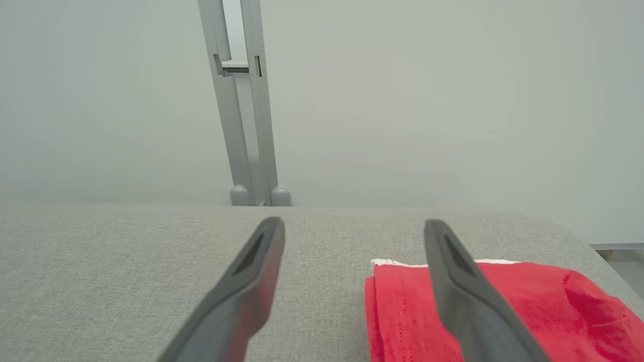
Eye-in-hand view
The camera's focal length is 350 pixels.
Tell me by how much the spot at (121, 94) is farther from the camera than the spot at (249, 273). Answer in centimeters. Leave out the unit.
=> 59.8
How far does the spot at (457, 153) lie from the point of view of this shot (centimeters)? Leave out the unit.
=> 70.6
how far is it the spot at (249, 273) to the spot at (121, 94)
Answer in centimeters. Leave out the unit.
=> 72.2
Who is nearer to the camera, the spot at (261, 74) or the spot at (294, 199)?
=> spot at (261, 74)
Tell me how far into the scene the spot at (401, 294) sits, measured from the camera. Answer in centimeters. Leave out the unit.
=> 22.4
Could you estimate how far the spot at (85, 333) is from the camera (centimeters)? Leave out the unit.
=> 27.5
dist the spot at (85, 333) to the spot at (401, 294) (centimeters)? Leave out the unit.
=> 24.8
